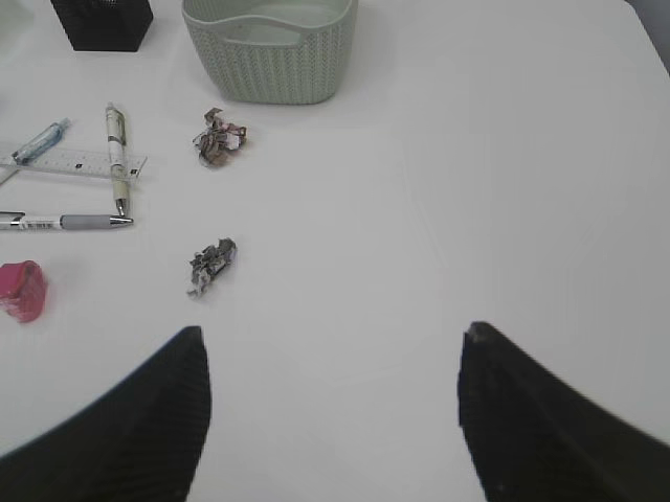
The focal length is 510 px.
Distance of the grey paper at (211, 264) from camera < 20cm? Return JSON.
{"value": false}
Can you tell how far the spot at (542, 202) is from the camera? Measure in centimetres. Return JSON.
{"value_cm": 43.2}
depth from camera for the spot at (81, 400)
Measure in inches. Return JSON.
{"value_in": 13.5}
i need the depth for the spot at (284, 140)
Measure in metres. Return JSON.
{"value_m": 0.485}
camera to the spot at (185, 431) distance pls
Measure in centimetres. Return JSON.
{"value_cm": 10.1}
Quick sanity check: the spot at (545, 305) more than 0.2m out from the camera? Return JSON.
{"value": true}
